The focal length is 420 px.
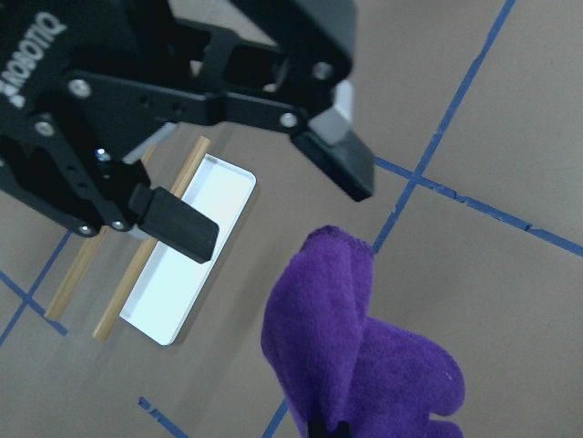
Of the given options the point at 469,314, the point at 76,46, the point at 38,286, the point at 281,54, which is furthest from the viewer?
the point at 38,286

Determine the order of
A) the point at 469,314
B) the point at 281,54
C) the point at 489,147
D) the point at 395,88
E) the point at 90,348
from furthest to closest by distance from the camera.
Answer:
1. the point at 90,348
2. the point at 395,88
3. the point at 489,147
4. the point at 469,314
5. the point at 281,54

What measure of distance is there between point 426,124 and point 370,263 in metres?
0.353

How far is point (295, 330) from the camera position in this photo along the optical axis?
0.563 feet

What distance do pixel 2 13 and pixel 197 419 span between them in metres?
0.476

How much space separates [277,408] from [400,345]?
0.325 m

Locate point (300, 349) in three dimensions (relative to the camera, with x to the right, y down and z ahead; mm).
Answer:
(3, 53, 169)

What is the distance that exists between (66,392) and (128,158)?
20.46 inches

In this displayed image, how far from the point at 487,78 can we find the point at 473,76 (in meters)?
0.016

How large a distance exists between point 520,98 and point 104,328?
0.524 meters

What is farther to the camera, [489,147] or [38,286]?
[38,286]

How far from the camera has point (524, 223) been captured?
444 mm

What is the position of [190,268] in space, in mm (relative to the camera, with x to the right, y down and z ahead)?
(-132, 66, 545)

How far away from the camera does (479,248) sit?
0.451 metres

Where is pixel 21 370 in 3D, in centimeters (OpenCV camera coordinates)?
(-37.8, 21.3, 58.5)

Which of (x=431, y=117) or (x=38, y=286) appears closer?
(x=431, y=117)

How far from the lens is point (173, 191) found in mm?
464

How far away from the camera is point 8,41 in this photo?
0.131 m

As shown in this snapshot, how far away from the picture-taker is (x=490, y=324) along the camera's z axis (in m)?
0.430

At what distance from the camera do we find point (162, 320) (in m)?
0.537

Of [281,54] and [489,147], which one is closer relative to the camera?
[281,54]

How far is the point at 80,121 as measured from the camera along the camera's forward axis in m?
0.153

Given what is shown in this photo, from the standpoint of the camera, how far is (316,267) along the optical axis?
0.181 m
